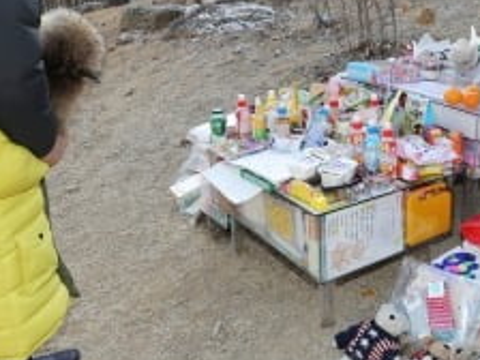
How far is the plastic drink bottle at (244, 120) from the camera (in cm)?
255.3
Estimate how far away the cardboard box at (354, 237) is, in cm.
201.4
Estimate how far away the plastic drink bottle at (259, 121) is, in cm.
252.1
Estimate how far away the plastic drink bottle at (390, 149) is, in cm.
220.5
